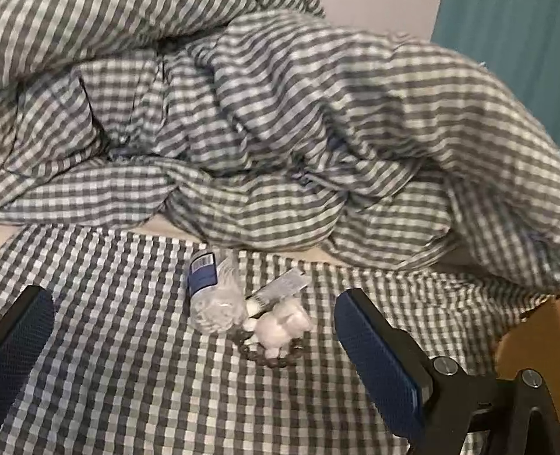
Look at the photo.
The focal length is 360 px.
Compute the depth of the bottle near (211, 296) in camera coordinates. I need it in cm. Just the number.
37.9
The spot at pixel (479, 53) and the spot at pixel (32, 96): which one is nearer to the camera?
spot at pixel (32, 96)
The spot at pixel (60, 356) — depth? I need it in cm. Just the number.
30.6
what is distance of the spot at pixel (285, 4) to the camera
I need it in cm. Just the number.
47.0
